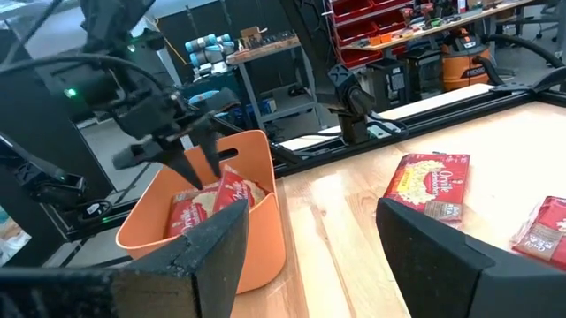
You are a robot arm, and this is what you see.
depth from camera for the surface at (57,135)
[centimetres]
255.7 cm
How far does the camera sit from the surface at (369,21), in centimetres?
357.2 cm
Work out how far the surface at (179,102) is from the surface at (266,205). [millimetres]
171 mm
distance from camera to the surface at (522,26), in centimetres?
317.3 cm
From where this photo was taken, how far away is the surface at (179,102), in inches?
13.9 in
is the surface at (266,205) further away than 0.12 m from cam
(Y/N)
Y
